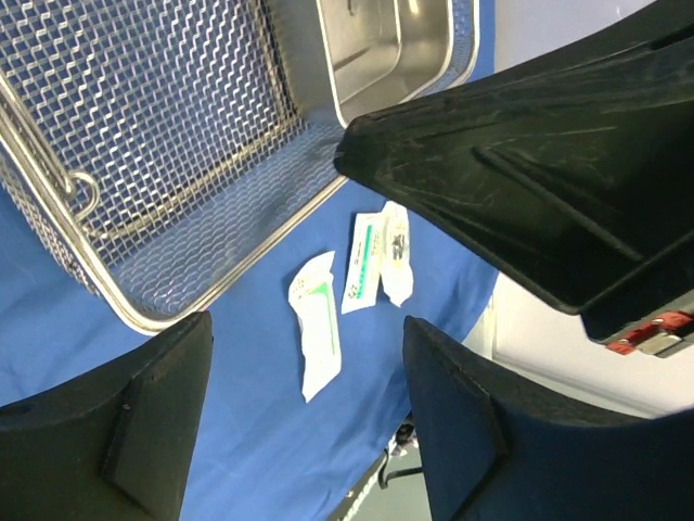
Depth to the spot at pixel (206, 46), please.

25.4 cm

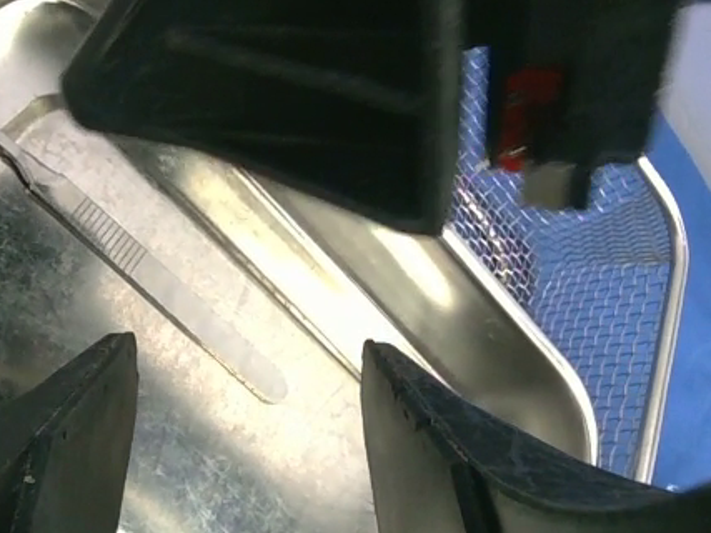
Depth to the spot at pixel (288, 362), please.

22.5 cm

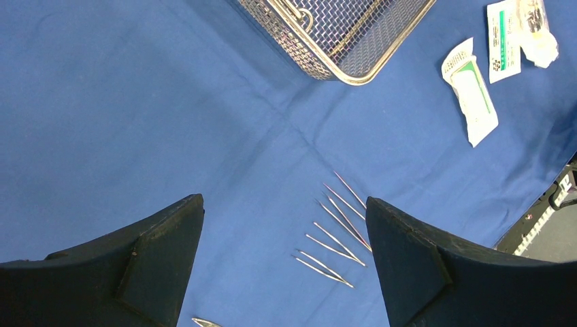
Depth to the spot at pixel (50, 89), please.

22.3 cm

